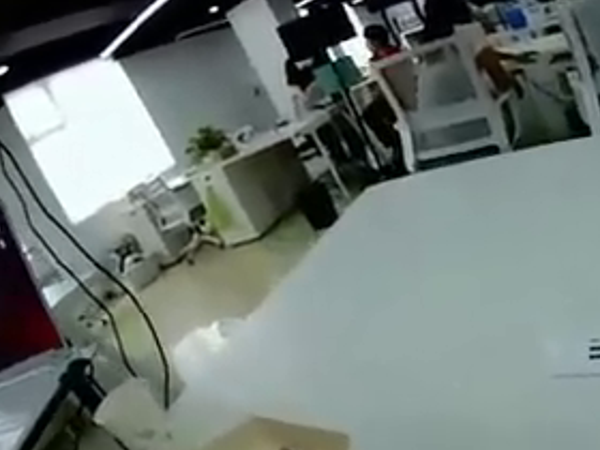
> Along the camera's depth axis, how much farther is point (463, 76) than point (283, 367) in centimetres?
128 centimetres
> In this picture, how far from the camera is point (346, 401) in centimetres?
41 centimetres
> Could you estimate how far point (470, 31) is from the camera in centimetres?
173 centimetres
